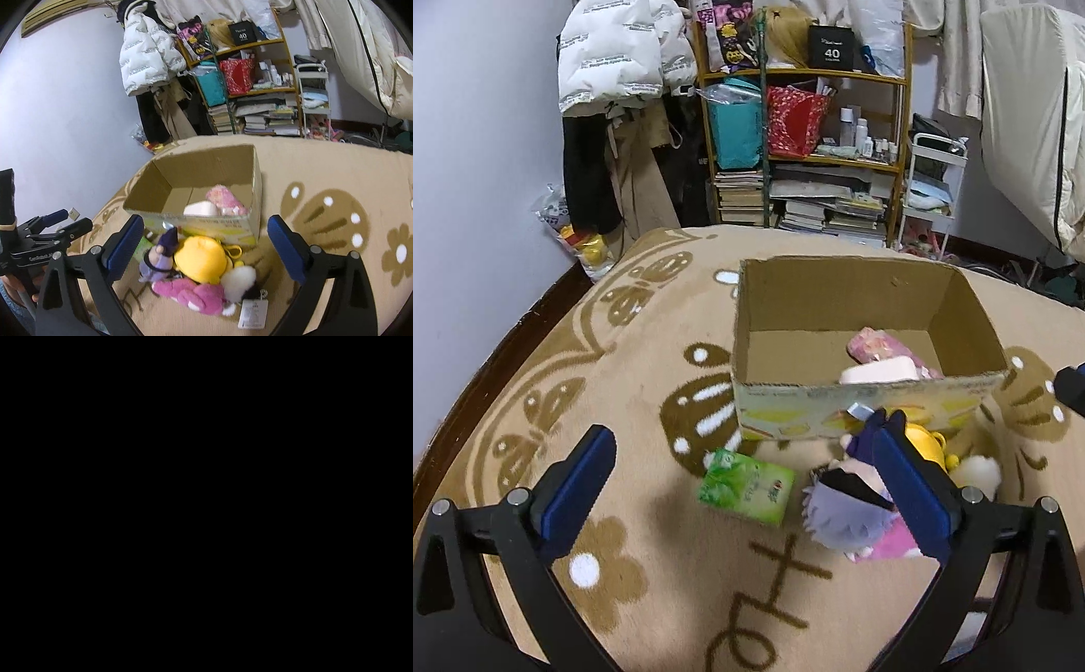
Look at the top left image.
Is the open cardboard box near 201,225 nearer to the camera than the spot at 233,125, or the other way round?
open cardboard box near 201,225
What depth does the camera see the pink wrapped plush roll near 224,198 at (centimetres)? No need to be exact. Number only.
32
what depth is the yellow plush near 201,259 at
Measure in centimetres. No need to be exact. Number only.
22
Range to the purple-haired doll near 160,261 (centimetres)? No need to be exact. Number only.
21
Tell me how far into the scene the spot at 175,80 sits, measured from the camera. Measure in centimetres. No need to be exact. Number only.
107
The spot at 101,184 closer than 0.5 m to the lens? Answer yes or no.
no
